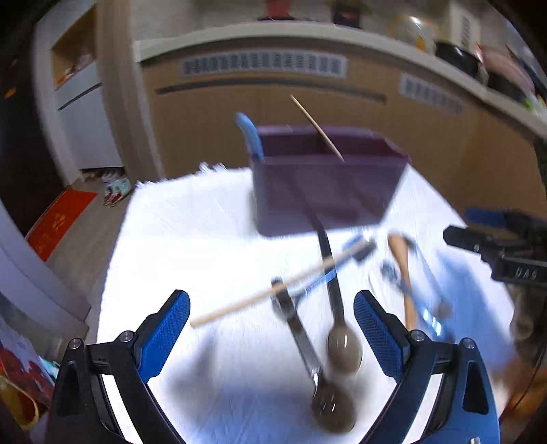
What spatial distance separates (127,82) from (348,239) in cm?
93.5

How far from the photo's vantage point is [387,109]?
555 millimetres

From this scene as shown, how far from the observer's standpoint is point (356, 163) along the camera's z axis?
0.19 metres

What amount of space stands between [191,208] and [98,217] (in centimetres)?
124.4

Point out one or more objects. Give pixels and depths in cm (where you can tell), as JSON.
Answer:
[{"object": "wooden chopstick", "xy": [316, 126], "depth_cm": 23.0}, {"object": "red mat", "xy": [58, 222]}, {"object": "purple utensil caddy", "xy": [325, 184], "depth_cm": 20.5}, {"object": "blue-handled utensil", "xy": [251, 137], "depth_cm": 15.8}, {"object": "white cloth", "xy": [191, 239], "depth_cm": 25.2}, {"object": "wooden spoon", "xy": [405, 273], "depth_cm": 21.6}]

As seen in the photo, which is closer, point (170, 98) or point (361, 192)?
point (361, 192)

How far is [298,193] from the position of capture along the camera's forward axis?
209 mm

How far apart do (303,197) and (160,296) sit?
186 mm

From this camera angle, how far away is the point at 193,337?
171 millimetres

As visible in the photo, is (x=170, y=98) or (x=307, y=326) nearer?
(x=307, y=326)

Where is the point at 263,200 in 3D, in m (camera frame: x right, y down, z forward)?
(-0.009, -0.033, 0.213)

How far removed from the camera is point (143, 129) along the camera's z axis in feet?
2.35

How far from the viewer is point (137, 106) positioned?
2.069 ft

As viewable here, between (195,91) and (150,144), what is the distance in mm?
342

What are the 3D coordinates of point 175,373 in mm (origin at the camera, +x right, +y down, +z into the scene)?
(-87, 127, 144)

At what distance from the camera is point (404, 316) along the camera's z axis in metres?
0.18

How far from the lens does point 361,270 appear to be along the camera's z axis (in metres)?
0.23

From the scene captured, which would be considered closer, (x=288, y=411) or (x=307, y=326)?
(x=288, y=411)
